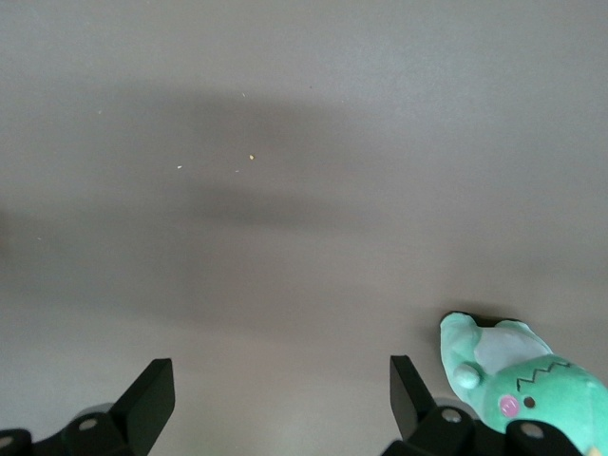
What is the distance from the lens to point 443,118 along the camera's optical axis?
35.9 cm

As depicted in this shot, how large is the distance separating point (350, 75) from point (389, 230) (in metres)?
0.165

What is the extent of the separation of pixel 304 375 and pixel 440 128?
344mm

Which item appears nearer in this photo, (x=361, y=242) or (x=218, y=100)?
(x=218, y=100)

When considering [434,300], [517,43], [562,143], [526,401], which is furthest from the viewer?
[434,300]

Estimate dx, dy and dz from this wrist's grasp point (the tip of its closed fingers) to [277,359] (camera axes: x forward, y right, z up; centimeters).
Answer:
(31.3, -2.6, -10.9)

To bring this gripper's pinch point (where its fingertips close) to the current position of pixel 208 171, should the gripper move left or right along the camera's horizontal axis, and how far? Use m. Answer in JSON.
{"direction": "left", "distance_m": 0.095}

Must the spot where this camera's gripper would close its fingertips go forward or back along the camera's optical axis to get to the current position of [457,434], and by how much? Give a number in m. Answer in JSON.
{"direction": "back", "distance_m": 0.068}

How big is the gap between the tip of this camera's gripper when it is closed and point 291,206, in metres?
0.253

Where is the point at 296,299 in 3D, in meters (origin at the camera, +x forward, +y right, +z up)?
(0.443, -0.011, -0.084)

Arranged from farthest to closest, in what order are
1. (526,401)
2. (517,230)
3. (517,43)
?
(517,230)
(517,43)
(526,401)

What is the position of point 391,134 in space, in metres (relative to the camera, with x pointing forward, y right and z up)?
(0.368, 0.086, 0.095)

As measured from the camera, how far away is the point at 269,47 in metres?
0.348

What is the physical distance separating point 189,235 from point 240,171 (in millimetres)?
99

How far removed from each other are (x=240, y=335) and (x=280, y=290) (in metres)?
0.087

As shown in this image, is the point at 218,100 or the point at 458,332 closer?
the point at 218,100

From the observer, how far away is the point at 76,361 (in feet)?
1.657

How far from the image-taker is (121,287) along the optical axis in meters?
0.456

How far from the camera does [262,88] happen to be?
36.2 centimetres

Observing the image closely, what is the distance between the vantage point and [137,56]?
0.360 metres

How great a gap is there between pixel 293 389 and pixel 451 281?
0.251 meters

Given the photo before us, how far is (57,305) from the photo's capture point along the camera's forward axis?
1.555 ft

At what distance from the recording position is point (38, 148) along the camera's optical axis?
40.1cm

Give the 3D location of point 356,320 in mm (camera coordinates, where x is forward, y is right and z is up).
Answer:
(447, 61, -111)

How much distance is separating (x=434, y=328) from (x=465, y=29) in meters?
0.321

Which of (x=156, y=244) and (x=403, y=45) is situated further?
(x=156, y=244)

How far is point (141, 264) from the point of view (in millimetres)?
443
